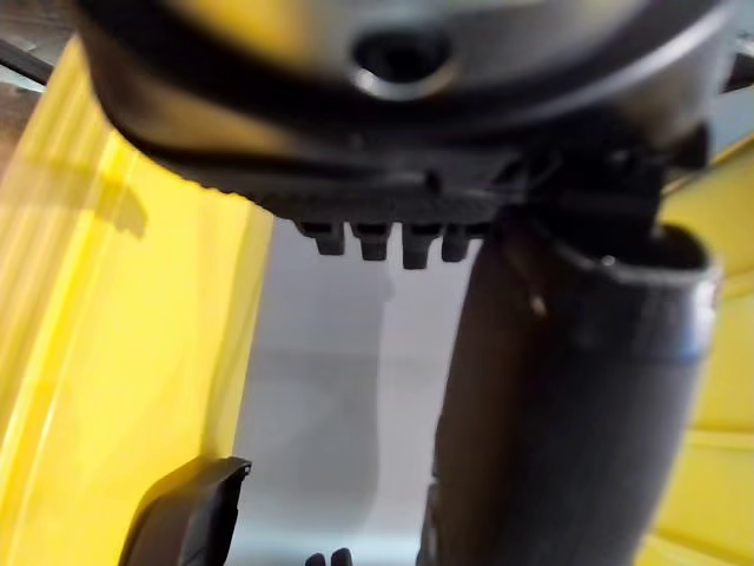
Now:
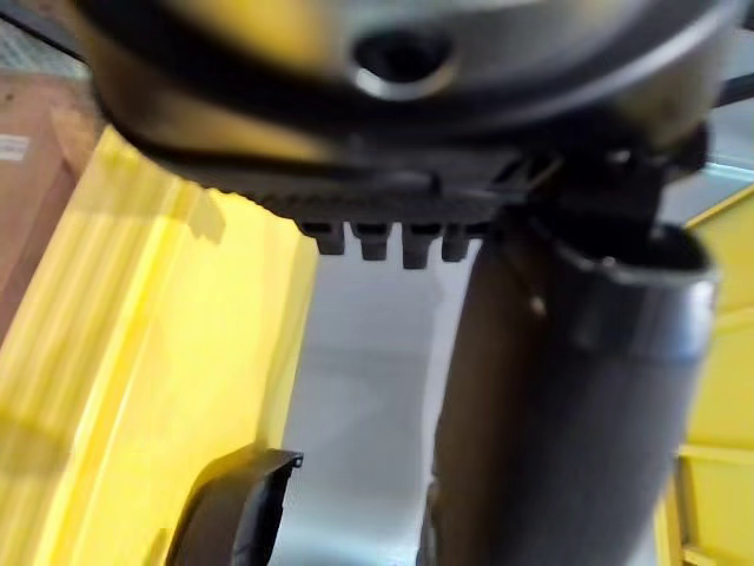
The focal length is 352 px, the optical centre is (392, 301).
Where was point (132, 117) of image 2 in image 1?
on the gripper
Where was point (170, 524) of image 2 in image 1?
[120, 533]
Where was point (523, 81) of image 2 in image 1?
on the gripper
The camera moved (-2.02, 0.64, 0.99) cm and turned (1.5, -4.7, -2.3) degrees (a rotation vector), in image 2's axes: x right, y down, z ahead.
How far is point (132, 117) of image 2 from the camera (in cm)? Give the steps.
Same point in image 1: it moves with the camera, so can't triangulate
Estimated depth ≈ 4.9 cm
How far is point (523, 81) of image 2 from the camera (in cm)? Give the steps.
Same point in image 1: it moves with the camera, so can't triangulate
Estimated depth ≈ 4.2 cm
